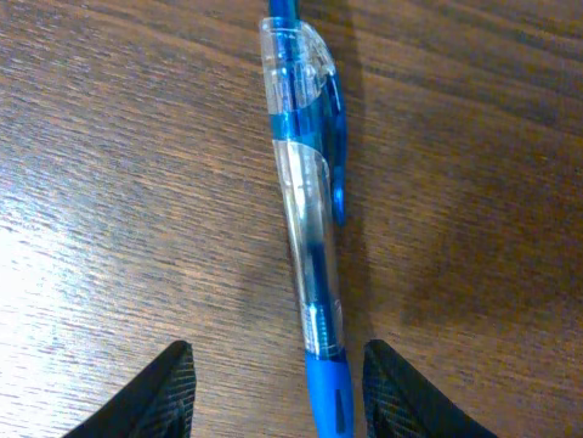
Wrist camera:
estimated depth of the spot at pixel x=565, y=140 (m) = 0.094
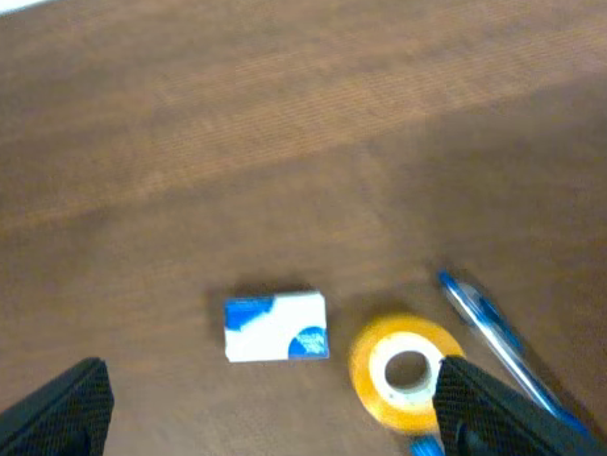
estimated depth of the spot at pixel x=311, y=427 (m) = 0.231
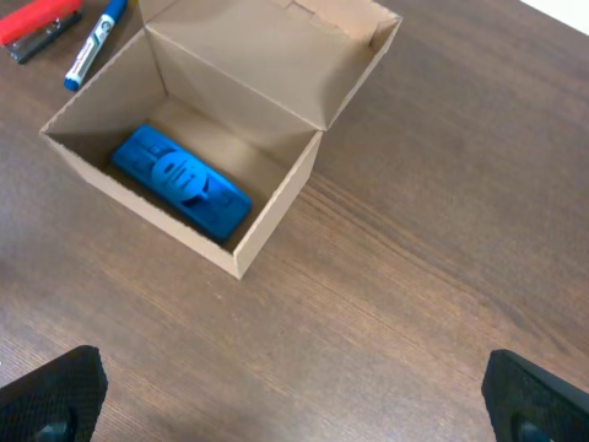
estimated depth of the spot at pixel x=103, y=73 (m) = 0.343
